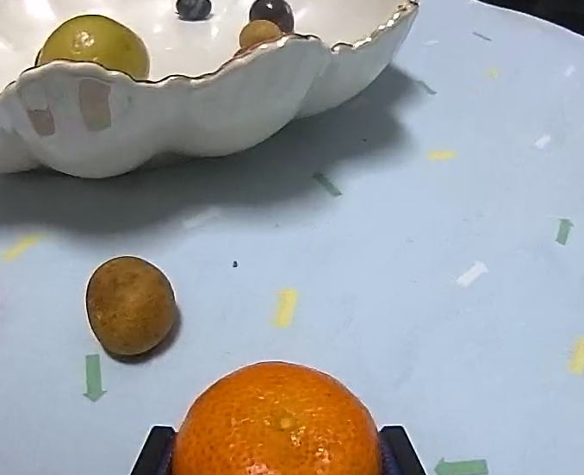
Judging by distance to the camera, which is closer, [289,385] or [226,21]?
[289,385]

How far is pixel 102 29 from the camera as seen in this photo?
192 mm

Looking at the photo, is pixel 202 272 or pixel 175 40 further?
pixel 175 40

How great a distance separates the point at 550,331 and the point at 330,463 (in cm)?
10.2

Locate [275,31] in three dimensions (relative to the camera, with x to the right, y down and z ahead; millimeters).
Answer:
(-8, -107, 260)

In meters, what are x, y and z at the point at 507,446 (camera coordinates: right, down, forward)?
(0.059, 0.055, 0.128)

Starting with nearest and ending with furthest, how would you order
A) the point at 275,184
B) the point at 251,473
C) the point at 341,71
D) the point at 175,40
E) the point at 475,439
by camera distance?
the point at 251,473 → the point at 475,439 → the point at 341,71 → the point at 275,184 → the point at 175,40

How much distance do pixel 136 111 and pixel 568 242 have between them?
16.3cm

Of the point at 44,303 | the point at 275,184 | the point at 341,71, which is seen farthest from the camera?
the point at 275,184

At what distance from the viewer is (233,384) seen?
0.350 ft

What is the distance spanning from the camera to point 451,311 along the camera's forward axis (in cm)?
16.2

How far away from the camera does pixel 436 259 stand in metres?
0.179

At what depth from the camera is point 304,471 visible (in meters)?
0.090

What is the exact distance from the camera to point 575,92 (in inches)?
11.50

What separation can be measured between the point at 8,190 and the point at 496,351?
0.189m

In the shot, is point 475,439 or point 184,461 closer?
point 184,461

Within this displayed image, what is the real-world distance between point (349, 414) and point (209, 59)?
220mm

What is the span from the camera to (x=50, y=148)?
15.3 centimetres

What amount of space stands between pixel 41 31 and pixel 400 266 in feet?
0.877

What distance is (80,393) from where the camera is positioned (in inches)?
5.21

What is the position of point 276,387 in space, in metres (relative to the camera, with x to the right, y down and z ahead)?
(-0.003, 0.030, 0.103)

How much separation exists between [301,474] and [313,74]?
11.8 centimetres

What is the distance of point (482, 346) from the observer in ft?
0.499
